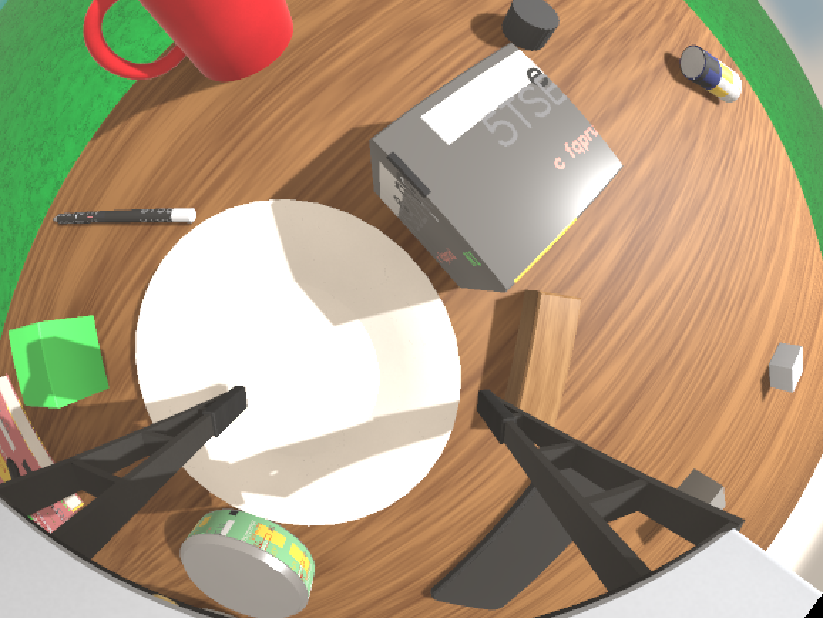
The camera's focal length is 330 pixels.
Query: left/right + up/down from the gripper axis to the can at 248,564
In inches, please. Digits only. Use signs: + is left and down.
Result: [2.6, 4.0]
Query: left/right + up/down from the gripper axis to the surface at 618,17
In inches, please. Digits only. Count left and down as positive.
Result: [-7.9, -10.5]
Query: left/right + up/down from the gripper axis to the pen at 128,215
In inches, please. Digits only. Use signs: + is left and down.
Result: [5.5, -3.6]
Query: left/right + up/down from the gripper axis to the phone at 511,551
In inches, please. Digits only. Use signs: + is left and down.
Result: [-3.7, 4.8]
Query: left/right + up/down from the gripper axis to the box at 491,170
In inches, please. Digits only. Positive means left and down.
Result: [-1.8, -3.6]
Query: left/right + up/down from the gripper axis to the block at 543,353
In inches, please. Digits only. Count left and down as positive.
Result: [-3.4, -0.8]
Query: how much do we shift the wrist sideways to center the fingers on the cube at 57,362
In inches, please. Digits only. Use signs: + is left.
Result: 6.9
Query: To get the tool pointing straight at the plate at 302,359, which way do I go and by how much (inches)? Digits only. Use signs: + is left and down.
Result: [1.1, -0.6]
